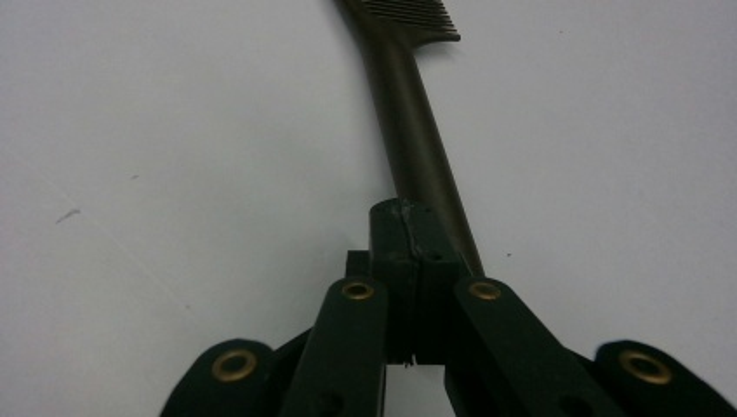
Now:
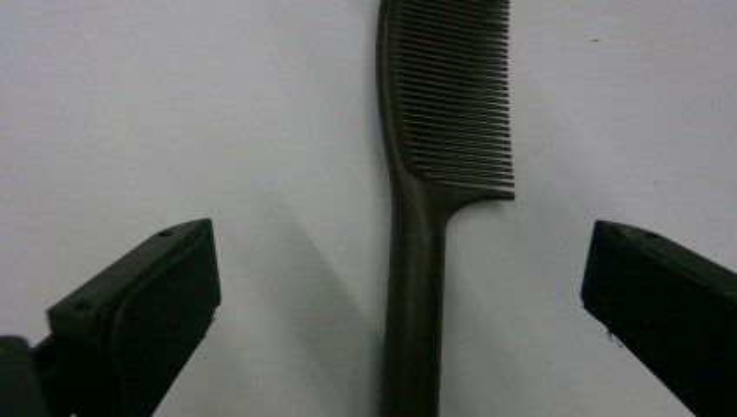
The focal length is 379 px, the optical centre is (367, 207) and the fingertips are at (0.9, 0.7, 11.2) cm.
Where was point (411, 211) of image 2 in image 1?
[376, 37]
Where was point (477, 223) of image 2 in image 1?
[435, 68]
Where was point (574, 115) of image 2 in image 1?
out of view
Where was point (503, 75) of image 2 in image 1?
out of view
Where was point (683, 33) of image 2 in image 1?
out of view
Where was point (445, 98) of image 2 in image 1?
out of view
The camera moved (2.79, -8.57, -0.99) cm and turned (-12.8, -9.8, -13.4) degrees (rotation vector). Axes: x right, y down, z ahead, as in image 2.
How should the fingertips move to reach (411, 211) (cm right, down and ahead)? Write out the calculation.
Match in image 1: (376, 37)
Lens distortion: small
With the camera's turn undone = (376, 37) rotated by (12.8, 9.8, 13.4) degrees = (505, -68)
Parallax in y = -68 - 211 = -279 px
Pixels from centre = -68 - 207 = -275 px
Depth = (focal length * move down - pixels from centre * move ahead) / parallax = (379 * (-8.57) - (-275) * (-0.99)) / (-279) = (-3248.03 - 272.25) / (-279) = -3520.28 / (-279) = 12.6 cm
Right of the camera = (x - centre x) * depth / focal length = (411 - 367) * 12.6 / 379 = 1.5 cm
Down from the camera = (y - centre y) * depth / focal length = (211 - 207) * 12.6 / 379 = 0.1 cm
From the fingertips = (right, down, depth) - fingertips = (1.5, 0.1, 12.6) - (0.9, 0.7, 11.2) = (0.6, -0.6, 1.4) cm
Between the fingers? maybe
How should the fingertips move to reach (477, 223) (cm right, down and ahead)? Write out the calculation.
Match in image 1: (435, 68)
Lens distortion: small
With the camera's turn undone = (435, 68) rotated by (12.8, 9.8, 13.4) degrees = (565, -17)
Parallax in y = -17 - 223 = -240 px
Pixels from centre = -17 - 207 = -224 px
Depth = (focal length * move down - pixels from centre * move ahead) / parallax = (379 * (-8.57) - (-224) * (-0.99)) / (-240) = (-3248.03 - 221.76) / (-240) = -3469.79 / (-240) = 14.5 cm
Right of the camera = (x - centre x) * depth / focal length = (477 - 367) * 14.5 / 379 = 4.2 cm
Down from the camera = (y - centre y) * depth / focal length = (223 - 207) * 14.5 / 379 = 0.6 cm
From the fingertips = (right, down, depth) - fingertips = (4.2, 0.6, 14.5) - (0.9, 0.7, 11.2) = (3.3, -0.1, 3.3) cm
Between the fingers? no
